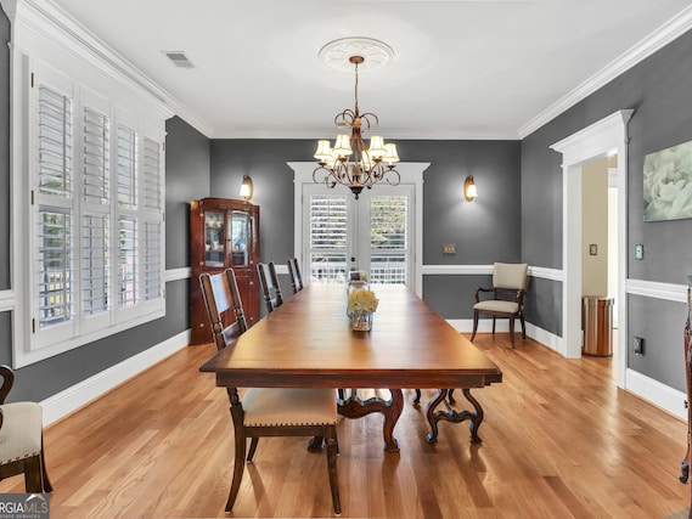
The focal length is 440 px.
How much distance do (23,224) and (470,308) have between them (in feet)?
16.2

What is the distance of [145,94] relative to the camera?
415 cm

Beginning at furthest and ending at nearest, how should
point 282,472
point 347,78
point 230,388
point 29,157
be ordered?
1. point 347,78
2. point 29,157
3. point 282,472
4. point 230,388

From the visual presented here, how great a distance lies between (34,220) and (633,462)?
12.3 ft

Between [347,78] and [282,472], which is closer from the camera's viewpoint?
[282,472]

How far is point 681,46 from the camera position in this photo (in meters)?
2.92

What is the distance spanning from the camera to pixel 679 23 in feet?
9.38

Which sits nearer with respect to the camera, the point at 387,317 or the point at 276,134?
the point at 387,317

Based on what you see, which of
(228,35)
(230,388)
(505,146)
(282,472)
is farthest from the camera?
(505,146)

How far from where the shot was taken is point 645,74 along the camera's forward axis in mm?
3297

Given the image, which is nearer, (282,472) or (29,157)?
(282,472)

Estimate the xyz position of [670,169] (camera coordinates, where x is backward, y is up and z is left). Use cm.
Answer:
(-297, 63, -227)

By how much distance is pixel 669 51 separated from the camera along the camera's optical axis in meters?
3.03

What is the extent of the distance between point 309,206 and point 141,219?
2.36 metres

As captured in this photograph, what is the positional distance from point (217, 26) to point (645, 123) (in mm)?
3276

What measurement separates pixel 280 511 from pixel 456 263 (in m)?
4.53

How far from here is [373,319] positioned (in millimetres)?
2515

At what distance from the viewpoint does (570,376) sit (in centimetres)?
395

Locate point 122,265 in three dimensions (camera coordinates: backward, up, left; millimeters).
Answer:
(-3777, -52, 1894)

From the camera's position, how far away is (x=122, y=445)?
2613 millimetres

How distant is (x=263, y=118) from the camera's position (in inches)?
209

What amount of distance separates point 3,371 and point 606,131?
4521 mm

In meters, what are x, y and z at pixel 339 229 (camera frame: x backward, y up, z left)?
(-5.98, 0.42, 0.08)
